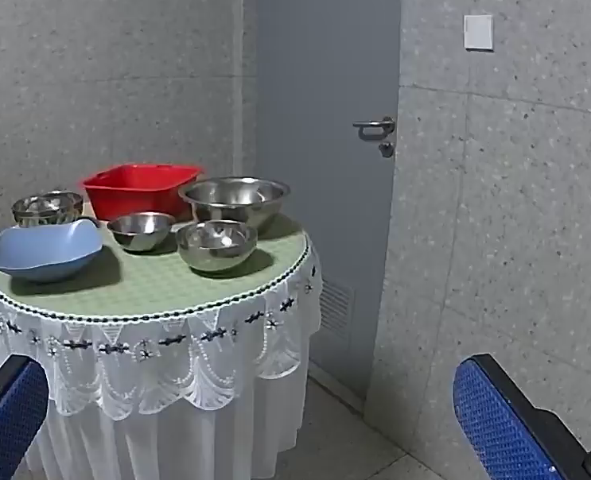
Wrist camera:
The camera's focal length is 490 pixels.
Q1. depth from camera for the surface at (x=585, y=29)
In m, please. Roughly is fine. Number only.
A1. 0.85

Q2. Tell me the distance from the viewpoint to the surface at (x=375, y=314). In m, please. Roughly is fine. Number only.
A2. 1.68

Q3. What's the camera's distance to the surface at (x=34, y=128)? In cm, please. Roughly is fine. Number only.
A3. 158

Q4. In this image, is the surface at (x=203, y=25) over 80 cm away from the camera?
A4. Yep

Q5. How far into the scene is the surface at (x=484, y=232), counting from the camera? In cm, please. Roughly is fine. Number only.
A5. 120

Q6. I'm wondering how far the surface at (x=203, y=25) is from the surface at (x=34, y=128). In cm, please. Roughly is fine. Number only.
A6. 80

